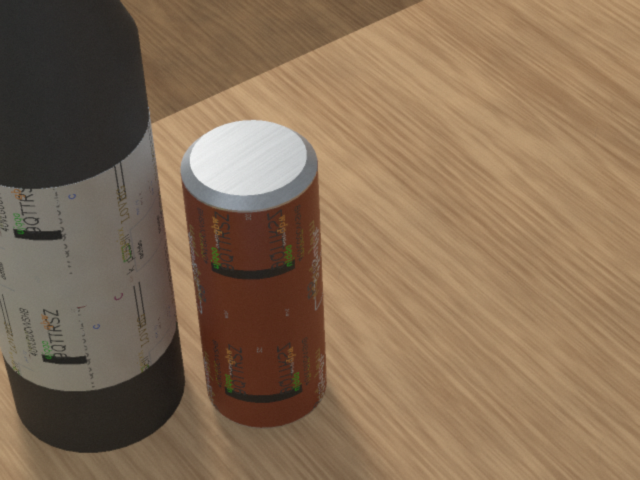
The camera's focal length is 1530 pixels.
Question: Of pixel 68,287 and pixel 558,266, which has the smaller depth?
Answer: Pixel 68,287.

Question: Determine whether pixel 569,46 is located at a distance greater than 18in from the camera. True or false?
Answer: True

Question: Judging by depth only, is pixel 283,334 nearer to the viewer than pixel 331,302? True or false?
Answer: True

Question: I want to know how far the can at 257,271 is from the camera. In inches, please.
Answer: Depth: 23.3in.

